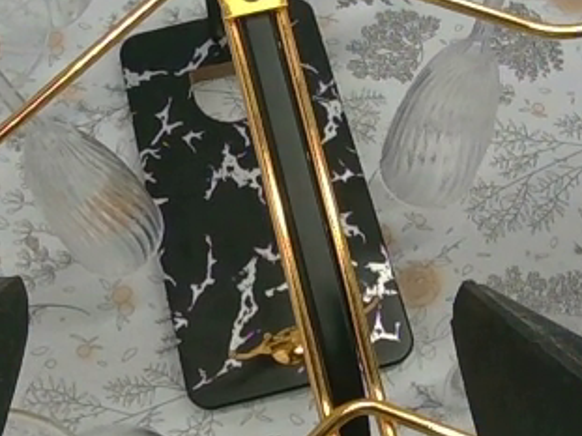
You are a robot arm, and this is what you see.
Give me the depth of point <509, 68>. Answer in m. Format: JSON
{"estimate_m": 0.522}
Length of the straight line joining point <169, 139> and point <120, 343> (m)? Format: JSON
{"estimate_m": 0.137}
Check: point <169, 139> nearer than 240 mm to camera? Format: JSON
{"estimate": false}
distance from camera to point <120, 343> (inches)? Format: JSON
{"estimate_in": 18.3}
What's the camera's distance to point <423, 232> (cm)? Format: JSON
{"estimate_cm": 48.5}
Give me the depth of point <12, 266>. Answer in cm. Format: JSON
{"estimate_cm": 48.0}
